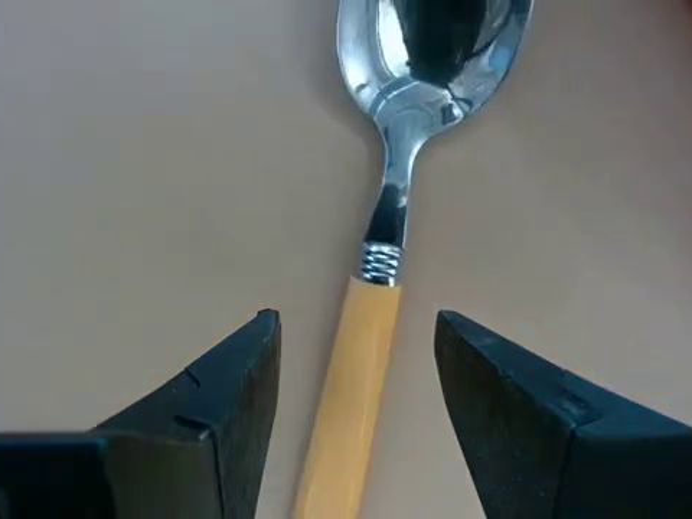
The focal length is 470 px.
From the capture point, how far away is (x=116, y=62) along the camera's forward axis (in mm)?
117

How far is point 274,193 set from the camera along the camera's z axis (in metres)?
0.123

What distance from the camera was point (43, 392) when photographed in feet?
0.446

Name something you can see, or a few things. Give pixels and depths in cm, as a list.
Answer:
- spoon (362, 359): 12.3 cm

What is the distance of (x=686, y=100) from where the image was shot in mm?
116

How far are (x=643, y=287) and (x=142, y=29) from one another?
0.475 ft

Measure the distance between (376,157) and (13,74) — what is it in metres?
0.097

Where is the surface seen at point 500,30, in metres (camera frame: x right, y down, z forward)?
(0.035, -0.051, 0.106)

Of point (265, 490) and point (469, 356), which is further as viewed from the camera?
point (265, 490)

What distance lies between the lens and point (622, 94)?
116 mm

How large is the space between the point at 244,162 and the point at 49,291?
0.223 ft

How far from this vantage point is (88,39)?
0.116m

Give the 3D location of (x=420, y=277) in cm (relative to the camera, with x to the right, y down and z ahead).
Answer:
(1.9, 0.5, 12.6)

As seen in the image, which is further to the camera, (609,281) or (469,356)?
(609,281)

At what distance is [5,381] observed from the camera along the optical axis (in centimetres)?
13.6

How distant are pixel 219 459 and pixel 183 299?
0.077 metres

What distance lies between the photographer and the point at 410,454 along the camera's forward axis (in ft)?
0.447

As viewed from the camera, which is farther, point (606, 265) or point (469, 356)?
point (606, 265)
